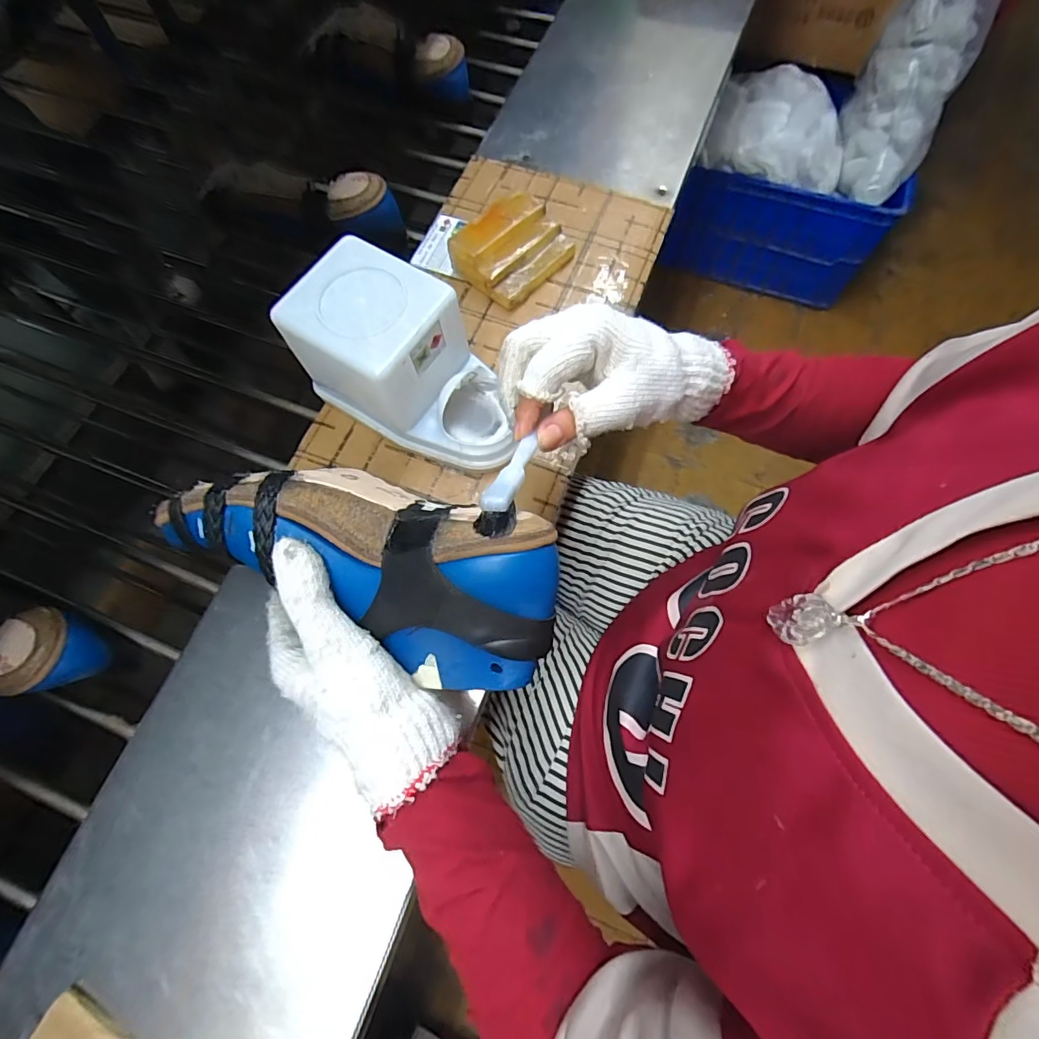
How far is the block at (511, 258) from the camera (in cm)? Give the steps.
Endpoints: (456, 274), (546, 207)
Physical size ≈ 11.0 cm
Apparent size = √((546 − 456)² + (274 − 207)²) = 112 px
Focal length ≈ 490 px
Depth = focal length × physical size / apparent size = 490 × 11.0 / 112 = 48.1 cm
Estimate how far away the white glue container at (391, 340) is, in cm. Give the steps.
Endpoints: (270, 308), (512, 452)
Physical size ≈ 22.5 cm
Apparent size = √((512 − 270)² + (452 − 308)²) = 282 px
Depth = focal length × physical size / apparent size = 490 × 22.5 / 282 = 39.1 cm
